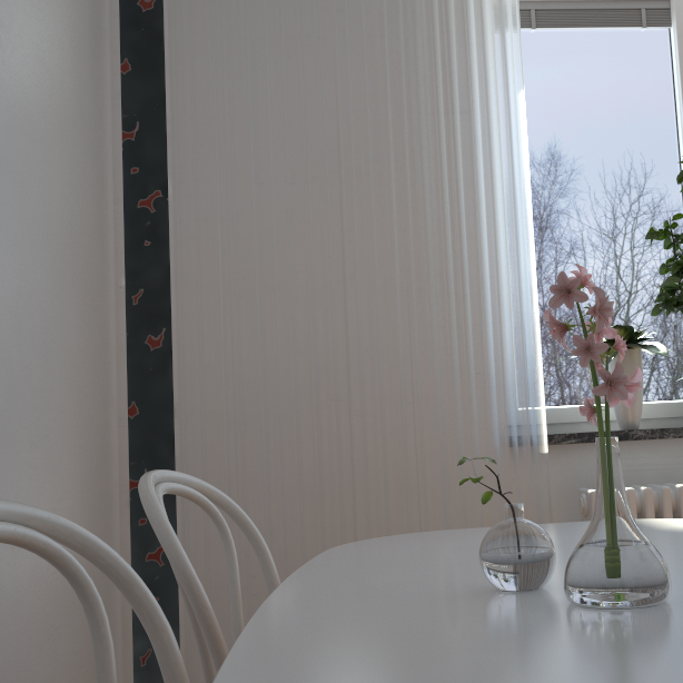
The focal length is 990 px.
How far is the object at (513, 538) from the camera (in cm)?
112.6
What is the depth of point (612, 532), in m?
0.967
